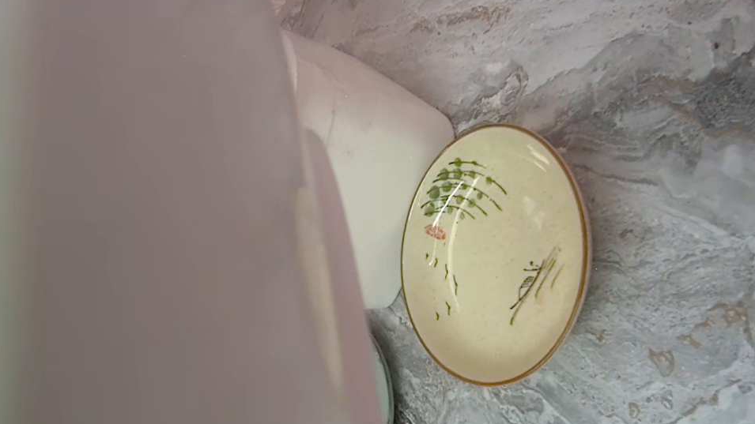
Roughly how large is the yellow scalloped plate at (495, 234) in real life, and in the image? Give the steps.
Physical size ~ 17.4 cm
Opposite edges: (496, 125), (496, 384)
Size in pixels = 384 - 125 = 259 px
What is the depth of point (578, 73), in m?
0.359
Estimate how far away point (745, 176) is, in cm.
27.8
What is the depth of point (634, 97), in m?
0.324
